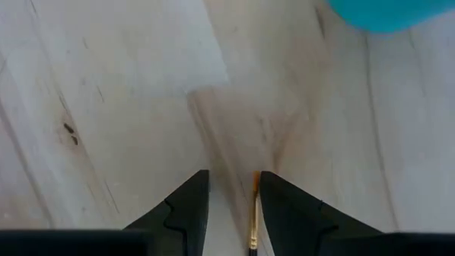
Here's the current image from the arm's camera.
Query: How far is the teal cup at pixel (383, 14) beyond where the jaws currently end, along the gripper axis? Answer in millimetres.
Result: 8
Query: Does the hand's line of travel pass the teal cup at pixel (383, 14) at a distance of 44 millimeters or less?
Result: Nope
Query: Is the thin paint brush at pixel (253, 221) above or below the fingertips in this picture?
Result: Below
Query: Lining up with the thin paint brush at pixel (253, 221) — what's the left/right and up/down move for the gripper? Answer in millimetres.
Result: right 8, down 18
